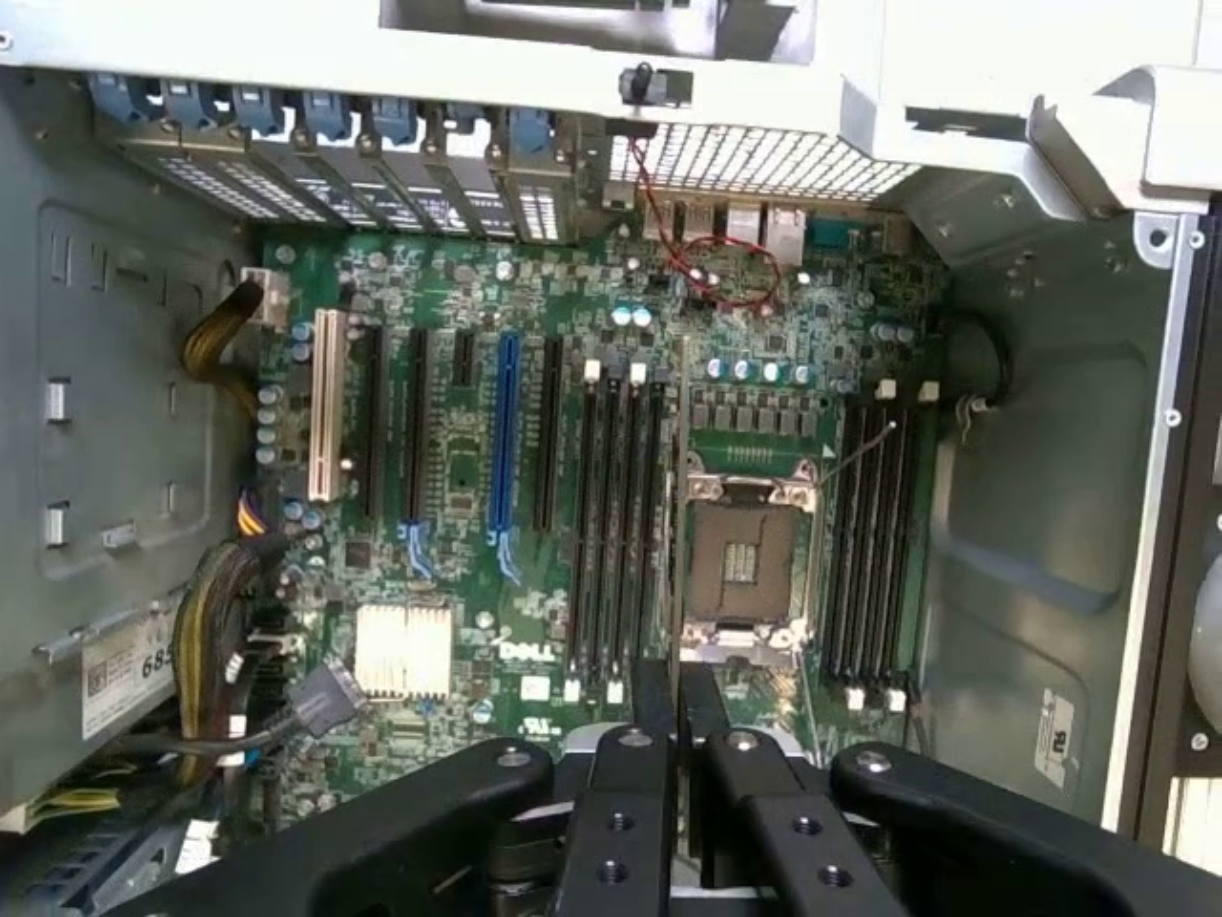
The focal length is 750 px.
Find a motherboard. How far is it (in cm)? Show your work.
Position in the image: (558, 467)
Edge pixels: (292, 525), (926, 513)
Size in the image = sqrt((926 - 292)^2 + (525 - 513)^2) = 634 px
Physical size: about 30.4 cm
Depth = focal length * physical size / size in the image = 750 * 30.4 / 634 = 36.0 cm
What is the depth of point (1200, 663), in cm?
22.3
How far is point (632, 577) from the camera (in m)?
0.36
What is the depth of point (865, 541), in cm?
36.6
